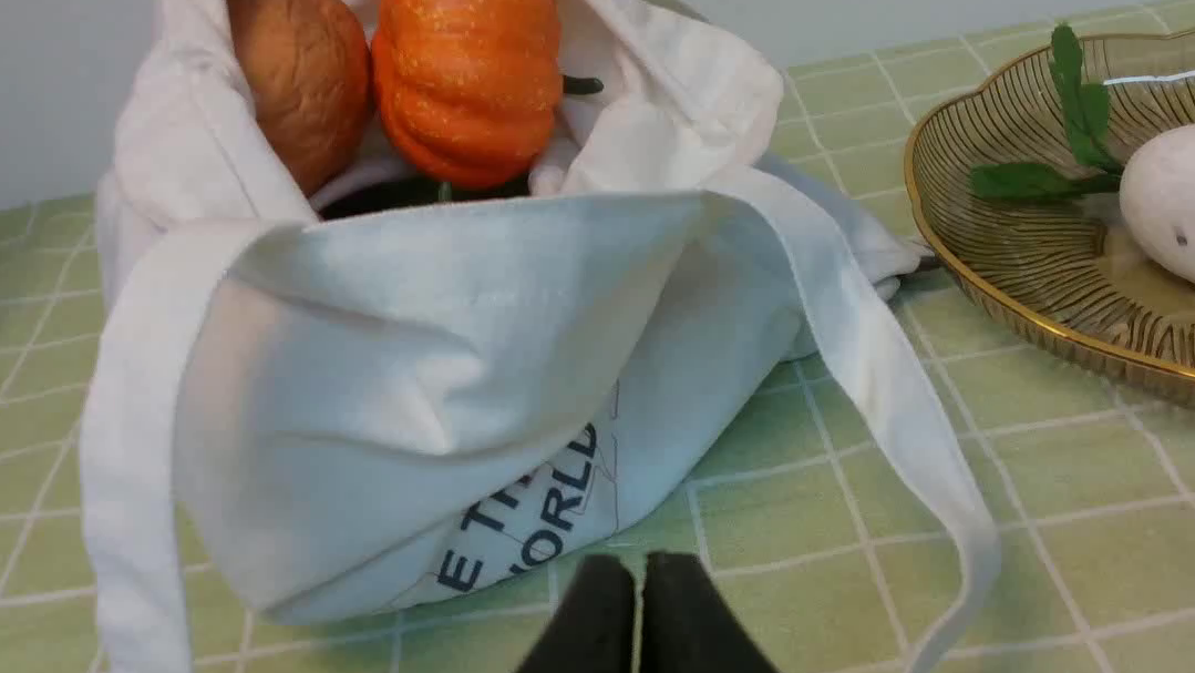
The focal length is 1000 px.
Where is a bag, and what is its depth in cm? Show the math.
Pixel: (416, 391)
Edges: (96, 373), (905, 339)
Span in pixels = √((905 − 96)² + (373 − 339)²) = 810 px
True span ≈ 18.4 cm
Distance = focal length × true span / span in pixels = 1000 × 18.4 / 810 = 22.7 cm
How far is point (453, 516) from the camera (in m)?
0.264
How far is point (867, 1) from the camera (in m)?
0.546
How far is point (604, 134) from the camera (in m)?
0.325
